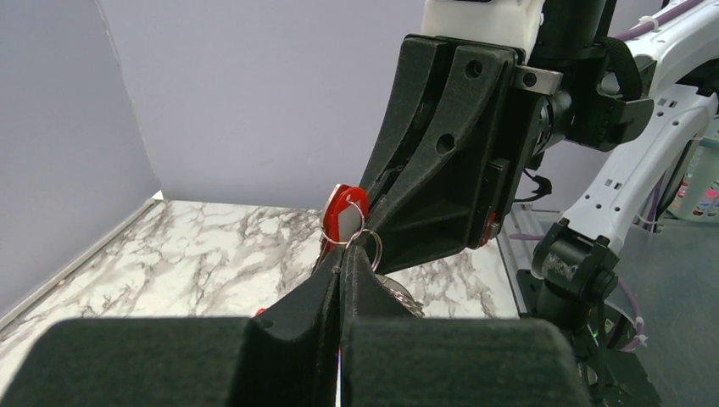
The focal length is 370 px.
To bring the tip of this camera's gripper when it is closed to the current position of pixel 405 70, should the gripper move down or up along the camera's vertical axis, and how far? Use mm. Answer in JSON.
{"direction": "up", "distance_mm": 83}

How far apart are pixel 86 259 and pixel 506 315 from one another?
2.295ft

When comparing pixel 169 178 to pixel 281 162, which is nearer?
pixel 281 162

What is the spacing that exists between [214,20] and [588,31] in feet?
2.108

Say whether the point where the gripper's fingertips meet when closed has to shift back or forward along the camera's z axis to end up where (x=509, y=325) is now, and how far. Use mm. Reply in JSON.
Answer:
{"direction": "back", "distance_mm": 116}

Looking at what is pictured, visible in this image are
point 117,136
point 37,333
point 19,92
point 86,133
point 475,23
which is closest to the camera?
point 475,23

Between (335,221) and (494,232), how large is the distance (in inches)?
3.75

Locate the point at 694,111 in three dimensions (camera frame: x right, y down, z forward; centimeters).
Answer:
(35.2, -10.3, 38.5)

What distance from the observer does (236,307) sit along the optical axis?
53.8cm

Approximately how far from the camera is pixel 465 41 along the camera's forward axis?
0.167 m

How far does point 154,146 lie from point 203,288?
41.1 cm

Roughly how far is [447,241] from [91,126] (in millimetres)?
730

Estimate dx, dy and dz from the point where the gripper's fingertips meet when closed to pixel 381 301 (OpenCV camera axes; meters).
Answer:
(0.012, 0.004, -0.062)

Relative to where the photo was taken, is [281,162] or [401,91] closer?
[401,91]

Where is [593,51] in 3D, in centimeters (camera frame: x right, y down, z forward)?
(14.6, -9.9, 23.0)

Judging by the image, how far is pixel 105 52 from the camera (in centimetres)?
68.1

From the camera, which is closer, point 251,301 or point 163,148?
point 251,301

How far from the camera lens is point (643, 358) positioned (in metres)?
0.457

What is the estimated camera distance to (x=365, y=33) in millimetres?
638

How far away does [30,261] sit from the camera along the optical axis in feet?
1.859

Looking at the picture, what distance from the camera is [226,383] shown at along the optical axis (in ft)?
0.098

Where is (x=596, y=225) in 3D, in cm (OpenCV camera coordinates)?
(26.9, 2.0, 42.0)

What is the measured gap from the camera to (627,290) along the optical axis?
1.798 feet

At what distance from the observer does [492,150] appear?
176 mm

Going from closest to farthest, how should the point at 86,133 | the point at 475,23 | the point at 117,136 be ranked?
the point at 475,23, the point at 86,133, the point at 117,136

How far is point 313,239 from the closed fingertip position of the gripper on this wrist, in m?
0.542

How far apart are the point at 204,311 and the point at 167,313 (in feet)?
0.176
